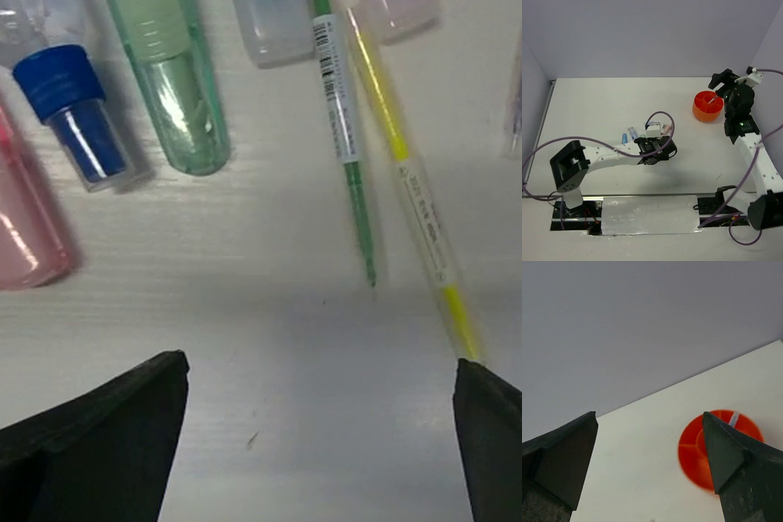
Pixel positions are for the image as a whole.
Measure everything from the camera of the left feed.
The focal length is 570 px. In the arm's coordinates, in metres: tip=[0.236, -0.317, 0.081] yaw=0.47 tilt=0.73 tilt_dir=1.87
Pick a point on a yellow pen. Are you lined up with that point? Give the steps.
Yellow pen: at (419, 202)
Spot straight below the gripper: (298, 324)
Offset right in the image: about 0.044 m
Offset up in the image: about 0.045 m
Image right, in the arm's axes = (cos(yaw), sin(yaw)) = (cos(0.47), sin(0.47)) = (0.892, 0.453)
Image up, in the arm's axes = (-sin(yaw), cos(yaw)) = (-0.453, 0.892)
Move = offset right * image right + offset up * image up = 0.044 * (0.892, 0.453) + 0.045 * (-0.453, 0.892) = (0.019, 0.060) m
Goal = tip + move = (0.236, -0.317) + (0.019, 0.060) = (0.255, -0.257) m
Distance to move = sqrt(0.019^2 + 0.060^2) = 0.063 m
Lined up (within 0.02 m)? 0.063 >= 0.02, so no
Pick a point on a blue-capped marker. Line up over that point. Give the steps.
Blue-capped marker: at (59, 66)
Spot straight below the gripper: (298, 324)
Offset right in the image: about -0.072 m
Offset up in the image: about 0.083 m
Image right, in the arm's axes = (cos(yaw), sin(yaw)) = (cos(0.47), sin(0.47)) = (0.892, 0.453)
Image up, in the arm's axes = (-sin(yaw), cos(yaw)) = (-0.453, 0.892)
Move = offset right * image right + offset up * image up = -0.072 * (0.892, 0.453) + 0.083 * (-0.453, 0.892) = (-0.102, 0.041) m
Goal = tip + move = (0.236, -0.317) + (-0.102, 0.041) = (0.134, -0.276) m
Distance to move = sqrt((-0.102)^2 + 0.041^2) = 0.110 m
Lined up already (within 0.02 m)? 0.110 >= 0.02, so no
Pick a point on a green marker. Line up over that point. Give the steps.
Green marker: at (167, 58)
Spot straight below the gripper: (298, 324)
Offset right in the image: about -0.043 m
Offset up in the image: about 0.089 m
Image right, in the arm's axes = (cos(yaw), sin(yaw)) = (cos(0.47), sin(0.47)) = (0.892, 0.453)
Image up, in the arm's axes = (-sin(yaw), cos(yaw)) = (-0.453, 0.892)
Move = offset right * image right + offset up * image up = -0.043 * (0.892, 0.453) + 0.089 * (-0.453, 0.892) = (-0.079, 0.060) m
Goal = tip + move = (0.236, -0.317) + (-0.079, 0.060) = (0.157, -0.257) m
Distance to move = sqrt((-0.079)^2 + 0.060^2) = 0.099 m
Lined up already (within 0.02 m)? 0.099 >= 0.02, so no
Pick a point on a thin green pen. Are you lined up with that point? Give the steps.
Thin green pen: at (347, 130)
Spot straight below the gripper: (298, 324)
Offset right in the image: about 0.017 m
Offset up in the image: about 0.070 m
Image right, in the arm's axes = (cos(yaw), sin(yaw)) = (cos(0.47), sin(0.47)) = (0.892, 0.453)
Image up, in the arm's axes = (-sin(yaw), cos(yaw)) = (-0.453, 0.892)
Move = offset right * image right + offset up * image up = 0.017 * (0.892, 0.453) + 0.070 * (-0.453, 0.892) = (-0.017, 0.070) m
Goal = tip + move = (0.236, -0.317) + (-0.017, 0.070) = (0.219, -0.247) m
Distance to move = sqrt((-0.017)^2 + 0.070^2) = 0.072 m
Lined up (within 0.02 m)? 0.072 >= 0.02, so no
